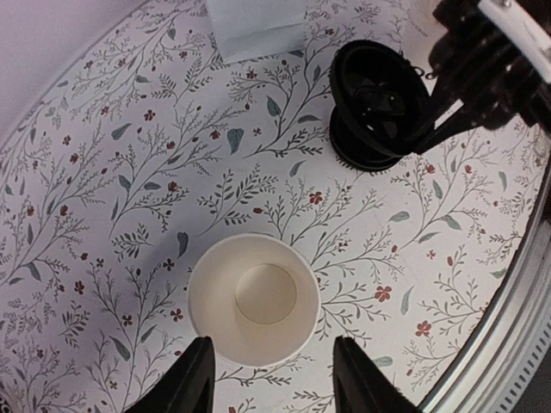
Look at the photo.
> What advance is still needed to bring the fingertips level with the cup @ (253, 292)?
0.157 metres.
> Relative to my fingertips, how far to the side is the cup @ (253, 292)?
Left 0.021 metres.
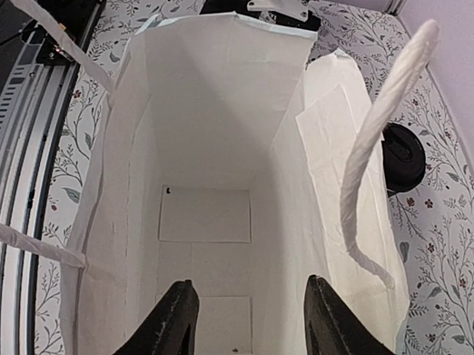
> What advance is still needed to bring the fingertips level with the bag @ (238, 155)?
0.211 metres.
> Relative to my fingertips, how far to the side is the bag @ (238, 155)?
Left 0.007 metres.
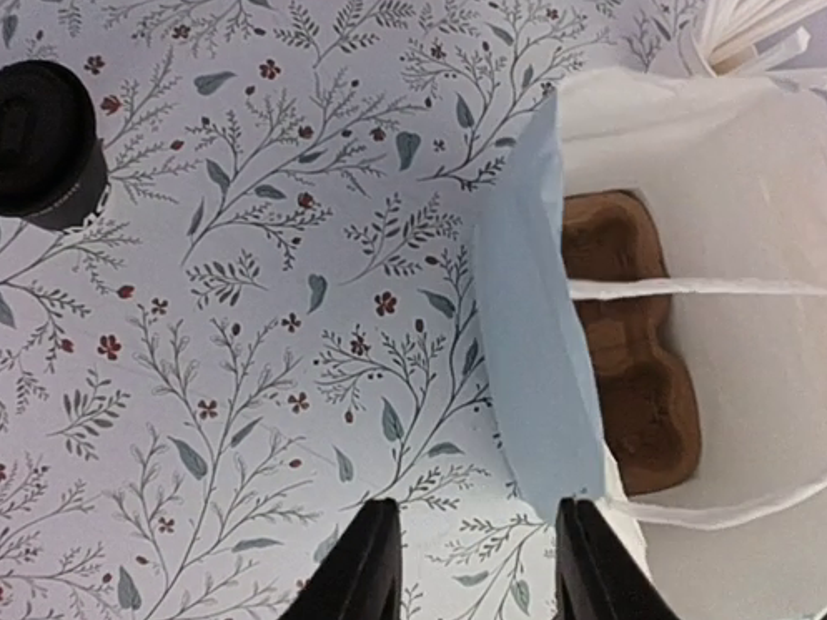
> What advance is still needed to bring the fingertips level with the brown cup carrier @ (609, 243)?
0.331 metres.
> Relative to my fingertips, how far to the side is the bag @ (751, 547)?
Right 0.162 metres.
